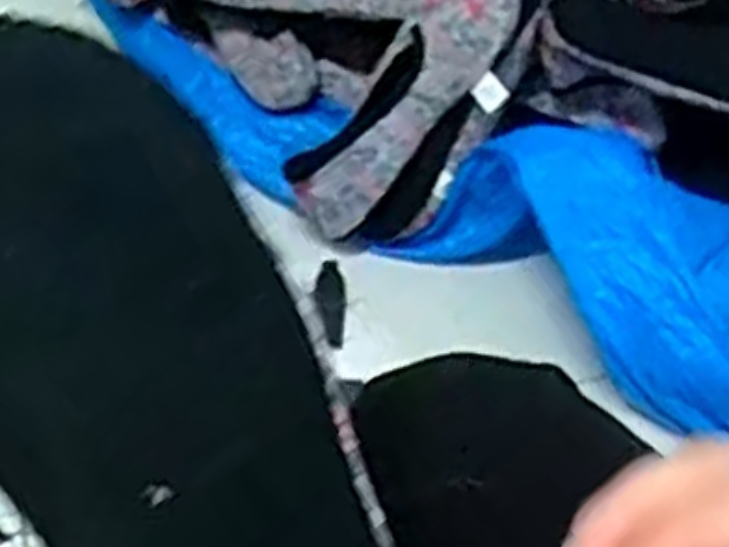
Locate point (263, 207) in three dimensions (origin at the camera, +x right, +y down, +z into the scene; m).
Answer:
(-0.086, -0.056, 1.046)

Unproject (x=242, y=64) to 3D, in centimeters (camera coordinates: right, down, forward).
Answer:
(-10.6, -18.3, 107.6)

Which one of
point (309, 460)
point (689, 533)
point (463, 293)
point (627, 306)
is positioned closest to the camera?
point (689, 533)

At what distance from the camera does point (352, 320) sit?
100.5 centimetres

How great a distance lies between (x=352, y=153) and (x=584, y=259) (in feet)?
0.668

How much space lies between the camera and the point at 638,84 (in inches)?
39.91

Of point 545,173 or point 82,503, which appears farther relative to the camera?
point 545,173

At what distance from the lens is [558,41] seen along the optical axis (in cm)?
99.0

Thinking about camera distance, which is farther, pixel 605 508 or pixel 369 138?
pixel 369 138

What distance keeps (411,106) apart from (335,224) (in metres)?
0.117

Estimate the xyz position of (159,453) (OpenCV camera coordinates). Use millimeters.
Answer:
(-47, 41, 286)

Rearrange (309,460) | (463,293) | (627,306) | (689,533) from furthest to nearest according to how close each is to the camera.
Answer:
(463,293) > (627,306) > (309,460) > (689,533)

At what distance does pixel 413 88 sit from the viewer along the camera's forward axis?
96.2 cm

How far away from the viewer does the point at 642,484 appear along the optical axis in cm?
28.7

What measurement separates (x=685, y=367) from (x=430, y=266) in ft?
0.749

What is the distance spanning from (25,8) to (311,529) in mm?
1026

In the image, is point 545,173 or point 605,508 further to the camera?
point 545,173

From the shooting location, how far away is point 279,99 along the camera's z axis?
1055 millimetres

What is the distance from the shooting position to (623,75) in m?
1.008

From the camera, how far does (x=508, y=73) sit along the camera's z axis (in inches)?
39.45

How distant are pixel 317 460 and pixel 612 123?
0.803 meters

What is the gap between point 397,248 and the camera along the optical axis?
1039 mm
